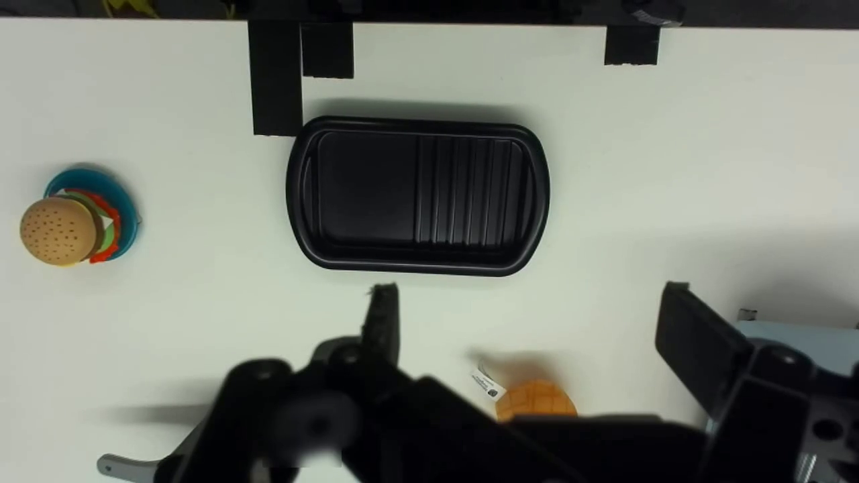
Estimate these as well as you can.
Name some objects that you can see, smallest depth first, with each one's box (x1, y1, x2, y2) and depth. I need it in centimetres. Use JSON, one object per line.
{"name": "toy hamburger", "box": [20, 168, 138, 266], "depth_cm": 48.9}
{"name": "orange plush toy", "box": [495, 380, 577, 422], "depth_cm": 50.5}
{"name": "black rectangular tray", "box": [286, 117, 550, 276], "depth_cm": 50.7}
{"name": "blue round dish", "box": [44, 168, 138, 260], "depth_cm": 51.2}

